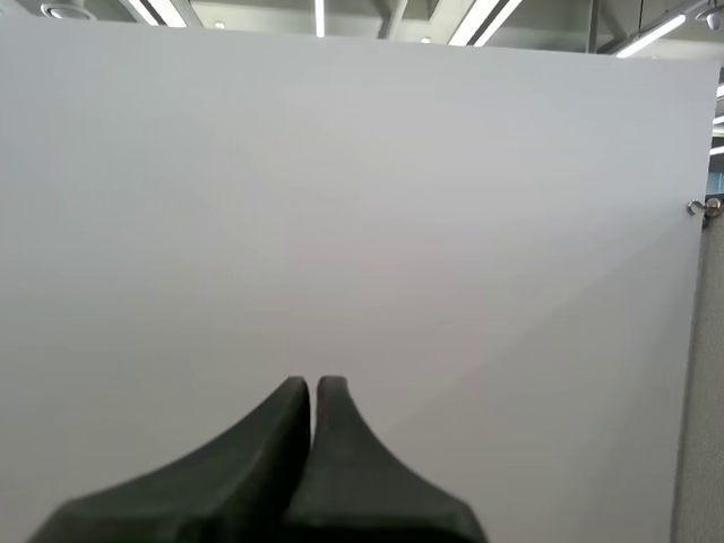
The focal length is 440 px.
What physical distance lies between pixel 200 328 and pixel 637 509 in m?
0.538

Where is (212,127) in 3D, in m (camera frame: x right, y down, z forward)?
(-0.150, -0.146, 0.428)

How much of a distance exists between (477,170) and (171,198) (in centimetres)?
31.1

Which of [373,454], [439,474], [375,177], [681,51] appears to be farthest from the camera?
[681,51]

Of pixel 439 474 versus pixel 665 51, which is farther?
pixel 665 51

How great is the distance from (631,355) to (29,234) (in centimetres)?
64.6

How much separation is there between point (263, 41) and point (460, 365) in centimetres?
38.6

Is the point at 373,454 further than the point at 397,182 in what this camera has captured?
No

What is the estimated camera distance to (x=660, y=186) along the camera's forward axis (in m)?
0.467

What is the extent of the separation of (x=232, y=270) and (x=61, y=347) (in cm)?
19.3

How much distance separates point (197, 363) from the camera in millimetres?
457

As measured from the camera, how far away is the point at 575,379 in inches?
19.12

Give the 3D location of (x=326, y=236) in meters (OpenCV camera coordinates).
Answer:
(-0.039, -0.040, 0.448)

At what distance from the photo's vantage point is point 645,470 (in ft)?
1.650

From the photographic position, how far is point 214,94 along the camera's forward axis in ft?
1.390

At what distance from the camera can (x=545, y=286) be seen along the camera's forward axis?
1.545ft

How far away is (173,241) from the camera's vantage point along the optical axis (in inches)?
17.27

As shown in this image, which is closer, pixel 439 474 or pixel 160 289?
pixel 160 289

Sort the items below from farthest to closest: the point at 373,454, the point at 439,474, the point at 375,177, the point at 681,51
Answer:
the point at 681,51 > the point at 439,474 > the point at 375,177 > the point at 373,454

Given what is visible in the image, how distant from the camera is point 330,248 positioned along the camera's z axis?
450 mm

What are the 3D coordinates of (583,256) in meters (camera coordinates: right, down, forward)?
(0.235, -0.021, 0.470)

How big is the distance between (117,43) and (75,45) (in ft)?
0.126

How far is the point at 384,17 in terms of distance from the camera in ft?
10.640
